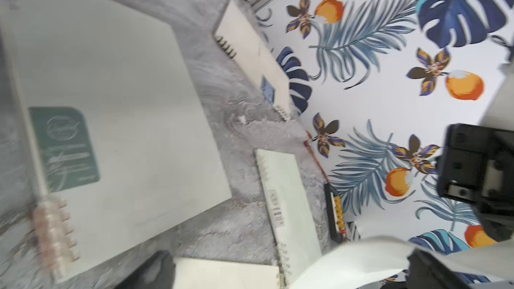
sideways move to the green-labelled notebook near (x=118, y=114) (meters; positive means right)	-0.183
the green-labelled notebook near (x=118, y=114) ahead of fingertips along the gripper's pointing direction (meters)	0.173
